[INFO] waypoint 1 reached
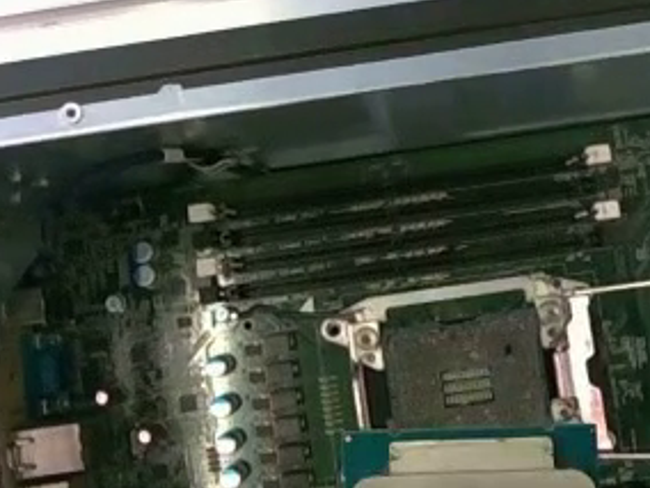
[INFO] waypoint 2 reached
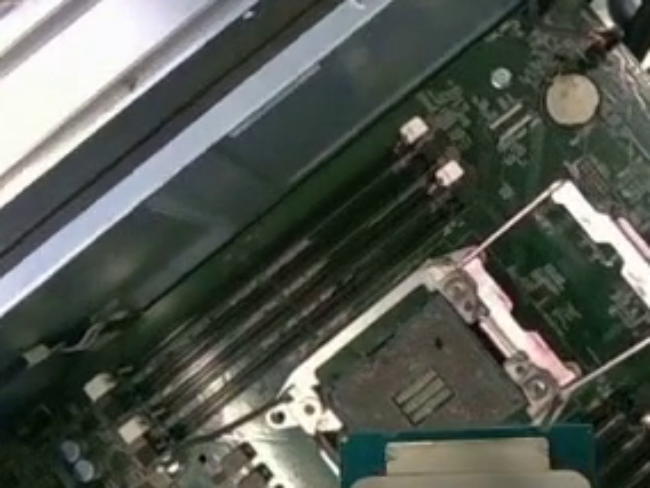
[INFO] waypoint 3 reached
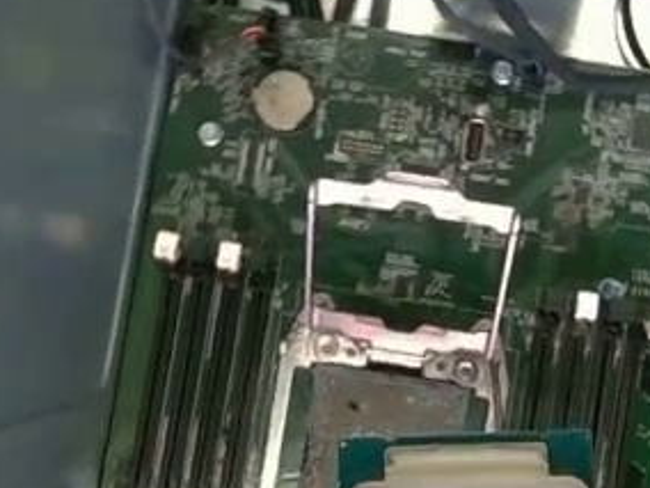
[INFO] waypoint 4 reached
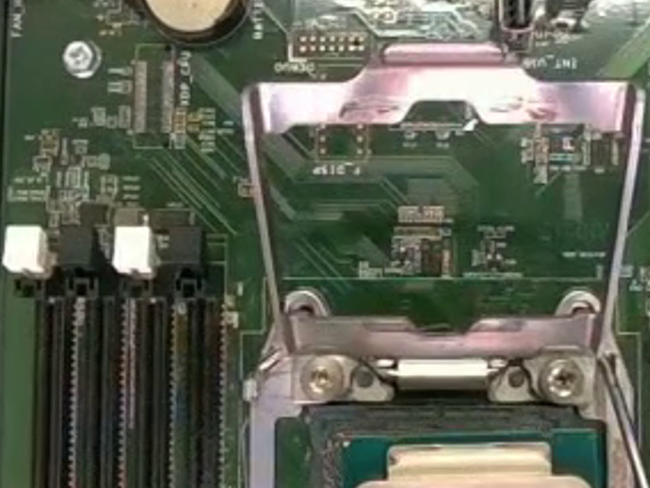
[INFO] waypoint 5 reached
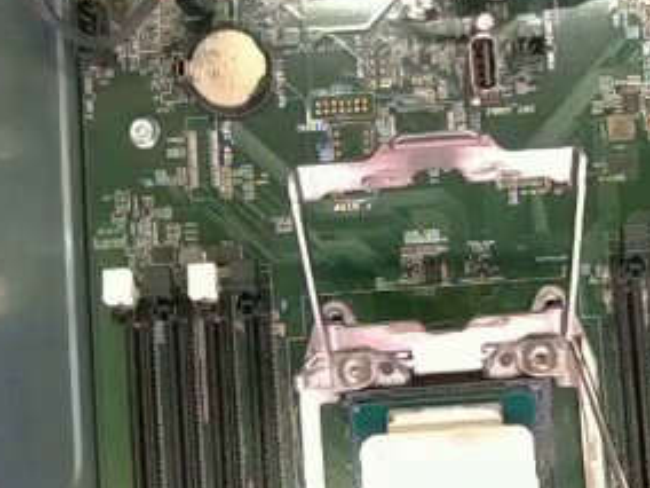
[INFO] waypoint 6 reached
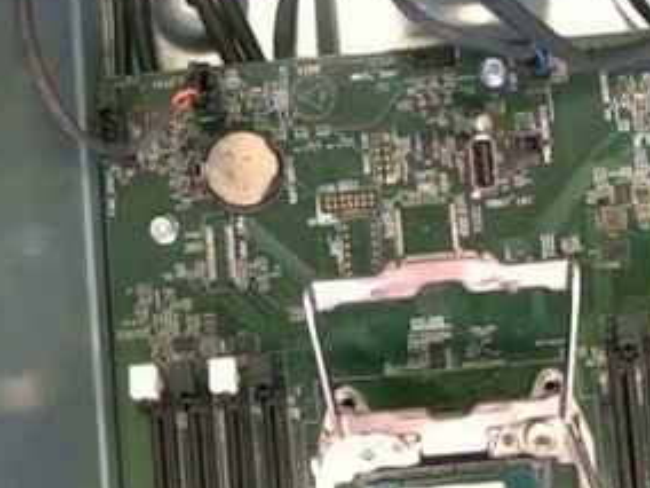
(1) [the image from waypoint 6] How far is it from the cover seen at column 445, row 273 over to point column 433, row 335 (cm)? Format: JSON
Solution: {"result_cm": 1.8}
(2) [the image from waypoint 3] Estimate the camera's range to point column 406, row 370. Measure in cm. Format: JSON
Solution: {"result_cm": 29.7}
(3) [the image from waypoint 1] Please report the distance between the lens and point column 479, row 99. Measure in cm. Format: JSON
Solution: {"result_cm": 27.6}
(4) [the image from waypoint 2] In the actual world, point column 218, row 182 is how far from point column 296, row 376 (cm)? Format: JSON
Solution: {"result_cm": 10.1}
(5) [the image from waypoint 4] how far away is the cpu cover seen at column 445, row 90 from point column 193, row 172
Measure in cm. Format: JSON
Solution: {"result_cm": 5.4}
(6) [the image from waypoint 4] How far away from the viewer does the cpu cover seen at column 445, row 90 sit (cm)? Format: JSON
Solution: {"result_cm": 18.0}
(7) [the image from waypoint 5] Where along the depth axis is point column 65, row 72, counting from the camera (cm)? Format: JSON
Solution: {"result_cm": 24.0}
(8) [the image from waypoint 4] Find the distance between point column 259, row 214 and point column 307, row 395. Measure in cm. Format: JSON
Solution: {"result_cm": 3.6}
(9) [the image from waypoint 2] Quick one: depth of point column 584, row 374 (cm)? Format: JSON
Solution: {"result_cm": 33.1}
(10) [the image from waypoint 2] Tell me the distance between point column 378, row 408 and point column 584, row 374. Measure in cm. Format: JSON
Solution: {"result_cm": 7.7}
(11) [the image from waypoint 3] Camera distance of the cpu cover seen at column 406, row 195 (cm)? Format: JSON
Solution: {"result_cm": 26.0}
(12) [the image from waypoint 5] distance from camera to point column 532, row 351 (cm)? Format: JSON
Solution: {"result_cm": 22.3}
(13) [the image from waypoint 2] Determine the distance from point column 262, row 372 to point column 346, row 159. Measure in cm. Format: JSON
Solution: {"result_cm": 8.6}
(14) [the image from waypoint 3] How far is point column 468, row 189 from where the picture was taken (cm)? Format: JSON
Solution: {"result_cm": 30.2}
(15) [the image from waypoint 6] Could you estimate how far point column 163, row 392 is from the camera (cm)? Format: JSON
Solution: {"result_cm": 24.4}
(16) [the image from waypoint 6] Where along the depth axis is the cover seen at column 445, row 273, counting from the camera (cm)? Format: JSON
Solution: {"result_cm": 24.2}
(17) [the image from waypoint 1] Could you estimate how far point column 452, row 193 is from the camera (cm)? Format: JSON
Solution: {"result_cm": 34.2}
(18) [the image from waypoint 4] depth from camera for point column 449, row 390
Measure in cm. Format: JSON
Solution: {"result_cm": 17.4}
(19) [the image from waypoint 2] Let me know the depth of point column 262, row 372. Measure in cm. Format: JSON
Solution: {"result_cm": 34.5}
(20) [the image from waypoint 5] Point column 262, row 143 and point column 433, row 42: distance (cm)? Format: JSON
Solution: {"result_cm": 5.2}
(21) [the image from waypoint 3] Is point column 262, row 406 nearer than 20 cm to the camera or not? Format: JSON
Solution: {"result": false}
